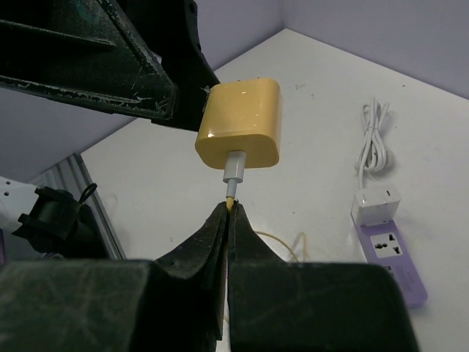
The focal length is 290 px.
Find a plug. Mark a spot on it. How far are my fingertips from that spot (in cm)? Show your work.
Where the fingertips would meet: pixel (230, 210), depth ≈ 14.9 cm
Plug: pixel (240, 119), depth ≈ 14.1 cm
Forward = object depth - fingertip depth = 14.1 - 14.9 = -0.8 cm
Right of the fingertips ≈ 0.5 cm
Down from the fingertips ≈ -4.5 cm
Distance = √(forward² + right² + down²) = √((-0.8)² + 0.5² + (-4.5)²) = 4.6 cm
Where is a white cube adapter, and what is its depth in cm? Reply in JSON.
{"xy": [375, 204], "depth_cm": 38.2}
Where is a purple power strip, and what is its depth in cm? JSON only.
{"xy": [393, 253], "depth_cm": 39.3}
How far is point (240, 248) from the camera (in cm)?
8.8
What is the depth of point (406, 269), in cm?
37.6
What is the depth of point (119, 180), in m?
0.643
